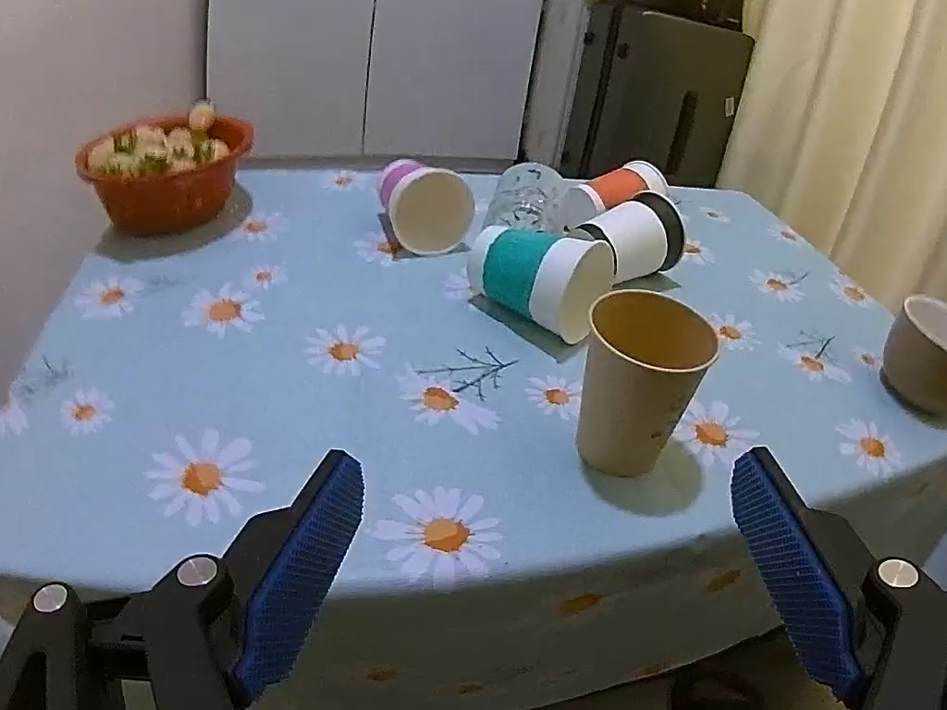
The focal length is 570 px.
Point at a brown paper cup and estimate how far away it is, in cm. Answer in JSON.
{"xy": [644, 382], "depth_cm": 26.6}
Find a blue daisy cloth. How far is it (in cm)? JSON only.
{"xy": [290, 338], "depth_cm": 35.9}
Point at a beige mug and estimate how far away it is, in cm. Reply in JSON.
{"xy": [940, 352], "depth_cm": 37.1}
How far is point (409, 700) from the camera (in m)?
0.304
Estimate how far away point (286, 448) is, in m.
0.281
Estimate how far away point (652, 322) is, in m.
0.316
